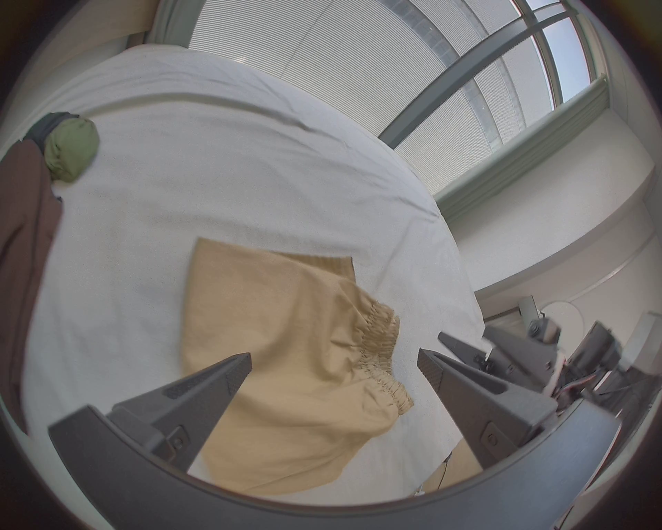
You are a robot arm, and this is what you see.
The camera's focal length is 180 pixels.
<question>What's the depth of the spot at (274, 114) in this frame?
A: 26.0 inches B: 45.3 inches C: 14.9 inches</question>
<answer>C</answer>
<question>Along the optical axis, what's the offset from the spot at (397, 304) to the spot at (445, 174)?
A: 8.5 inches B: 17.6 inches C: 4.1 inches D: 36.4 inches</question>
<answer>D</answer>
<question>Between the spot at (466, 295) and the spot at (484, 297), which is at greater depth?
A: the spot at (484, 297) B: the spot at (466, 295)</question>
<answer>A</answer>
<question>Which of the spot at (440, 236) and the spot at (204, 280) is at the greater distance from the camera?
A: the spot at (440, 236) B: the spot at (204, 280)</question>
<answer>A</answer>
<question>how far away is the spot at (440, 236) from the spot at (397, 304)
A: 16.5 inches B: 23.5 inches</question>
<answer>B</answer>
